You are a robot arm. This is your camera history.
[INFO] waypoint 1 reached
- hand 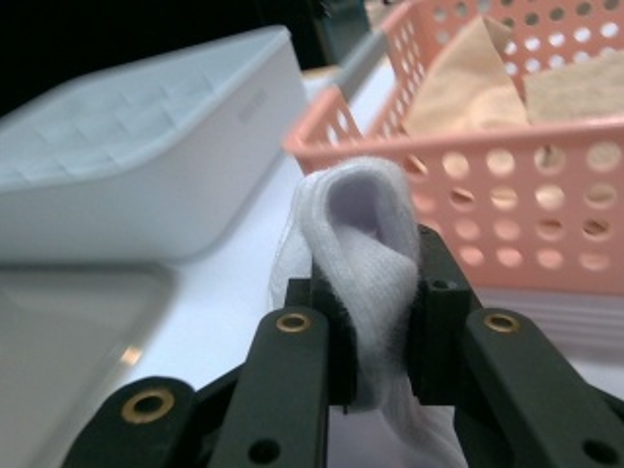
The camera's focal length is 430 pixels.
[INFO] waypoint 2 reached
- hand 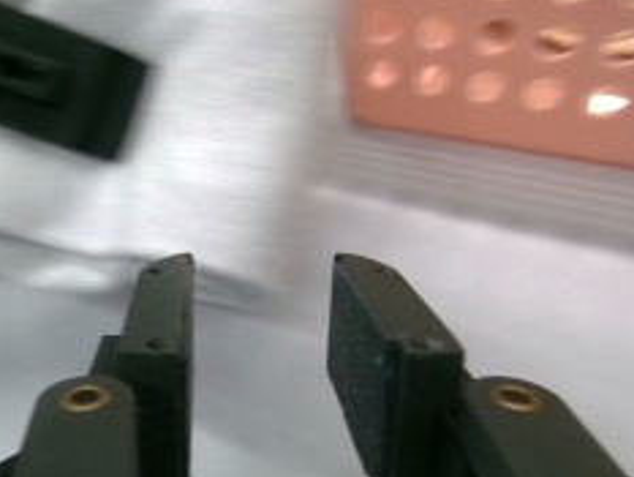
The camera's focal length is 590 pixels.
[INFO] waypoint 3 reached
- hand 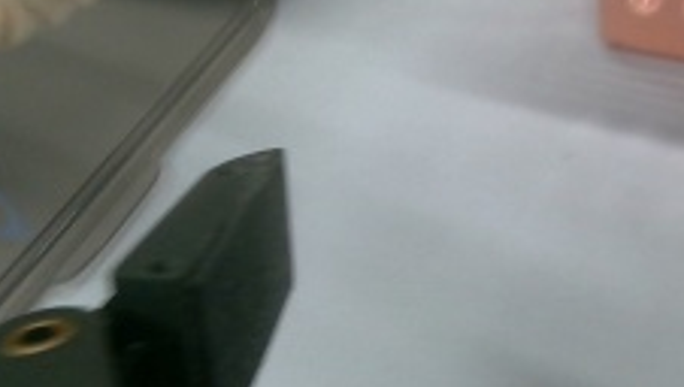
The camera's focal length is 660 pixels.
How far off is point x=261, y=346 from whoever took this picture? The camera is 9.0 centimetres from point x=261, y=346.
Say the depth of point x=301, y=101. The camera is 21.4 centimetres from point x=301, y=101.
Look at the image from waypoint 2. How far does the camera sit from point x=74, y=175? The camera is 13.0 centimetres from point x=74, y=175.
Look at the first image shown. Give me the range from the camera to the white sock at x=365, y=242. Looks like 8.4 centimetres.
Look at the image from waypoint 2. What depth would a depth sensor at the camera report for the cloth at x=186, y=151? The depth is 13.4 centimetres.
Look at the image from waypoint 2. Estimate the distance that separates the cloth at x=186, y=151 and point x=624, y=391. Around 11.0 centimetres, point to point.
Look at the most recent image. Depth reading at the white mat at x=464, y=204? Depth: 17.2 centimetres.
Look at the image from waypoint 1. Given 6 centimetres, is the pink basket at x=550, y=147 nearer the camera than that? No.
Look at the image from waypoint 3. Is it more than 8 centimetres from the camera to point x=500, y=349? Yes.
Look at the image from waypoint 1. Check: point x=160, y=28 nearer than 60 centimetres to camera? No.
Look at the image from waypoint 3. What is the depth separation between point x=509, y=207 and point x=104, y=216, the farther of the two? My estimate is 3.1 centimetres.
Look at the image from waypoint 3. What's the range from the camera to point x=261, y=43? Roughly 23.7 centimetres.
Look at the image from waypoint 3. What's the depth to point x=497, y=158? Roughly 17.8 centimetres.
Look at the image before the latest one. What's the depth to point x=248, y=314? 15.6 centimetres or so.
